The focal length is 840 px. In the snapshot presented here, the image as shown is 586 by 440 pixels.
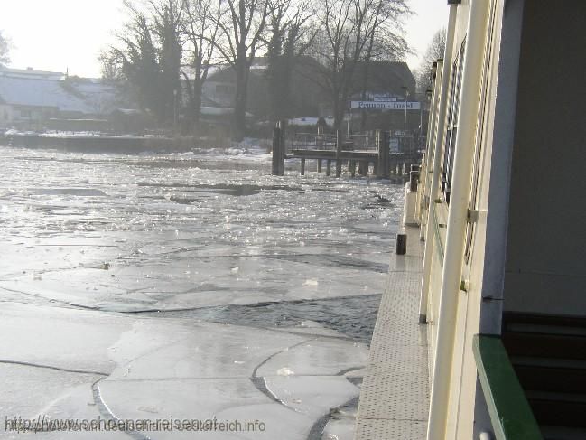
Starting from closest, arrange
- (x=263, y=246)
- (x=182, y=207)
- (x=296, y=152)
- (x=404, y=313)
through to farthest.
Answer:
(x=404, y=313), (x=263, y=246), (x=182, y=207), (x=296, y=152)

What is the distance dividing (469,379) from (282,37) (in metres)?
68.2

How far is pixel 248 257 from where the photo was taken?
439 inches

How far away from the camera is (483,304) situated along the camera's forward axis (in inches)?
91.8

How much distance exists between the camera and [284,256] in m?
11.4

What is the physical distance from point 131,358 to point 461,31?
3.23 metres

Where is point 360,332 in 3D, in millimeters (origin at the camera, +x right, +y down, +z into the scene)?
(574, 956, 7086)

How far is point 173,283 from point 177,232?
479cm

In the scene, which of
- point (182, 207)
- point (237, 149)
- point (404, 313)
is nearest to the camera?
point (404, 313)

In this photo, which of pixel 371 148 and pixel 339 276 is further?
pixel 371 148

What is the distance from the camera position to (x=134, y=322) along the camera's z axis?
723 centimetres

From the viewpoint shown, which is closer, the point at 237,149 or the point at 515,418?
the point at 515,418

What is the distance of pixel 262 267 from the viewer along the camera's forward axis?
34.0ft

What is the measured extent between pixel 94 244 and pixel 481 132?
10.2 m

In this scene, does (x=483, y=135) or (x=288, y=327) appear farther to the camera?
(x=288, y=327)

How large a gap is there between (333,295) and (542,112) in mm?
4957

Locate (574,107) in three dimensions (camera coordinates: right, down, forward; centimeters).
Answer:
(130, -52, 385)

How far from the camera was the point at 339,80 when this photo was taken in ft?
229

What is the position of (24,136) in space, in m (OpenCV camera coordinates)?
(-22.02, -6.82, 68.68)

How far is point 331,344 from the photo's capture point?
21.9 ft

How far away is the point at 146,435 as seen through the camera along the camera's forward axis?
4.50 meters

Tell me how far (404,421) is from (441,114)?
2509mm

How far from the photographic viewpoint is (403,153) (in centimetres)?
3922
